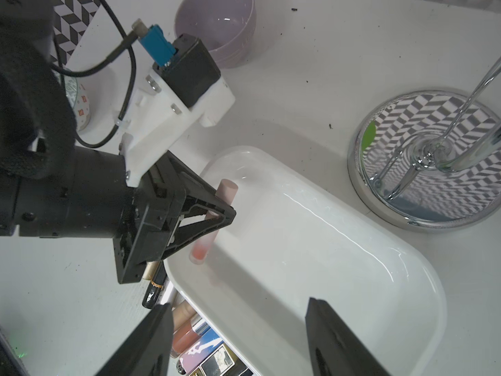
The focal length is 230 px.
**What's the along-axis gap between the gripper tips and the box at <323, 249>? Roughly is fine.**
6 in in the pointing direction.

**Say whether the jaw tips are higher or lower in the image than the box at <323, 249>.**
The jaw tips are lower in the image.

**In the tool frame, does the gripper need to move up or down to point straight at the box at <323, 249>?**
You'd move down.

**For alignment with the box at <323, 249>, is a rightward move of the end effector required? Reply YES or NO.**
YES

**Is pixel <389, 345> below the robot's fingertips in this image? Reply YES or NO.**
YES.

